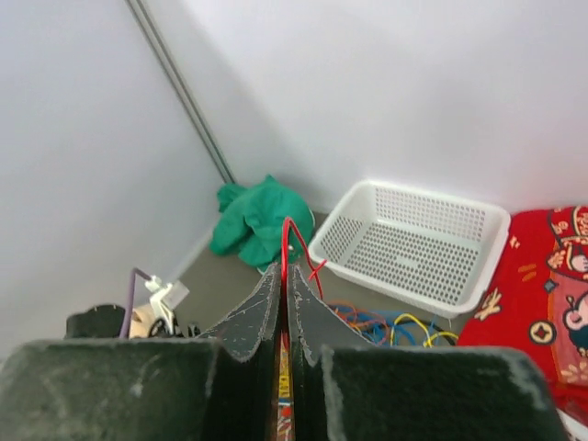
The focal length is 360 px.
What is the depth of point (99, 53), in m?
0.774
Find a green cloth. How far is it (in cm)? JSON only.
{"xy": [248, 230], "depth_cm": 89.9}
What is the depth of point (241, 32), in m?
0.751
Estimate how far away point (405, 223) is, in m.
0.874
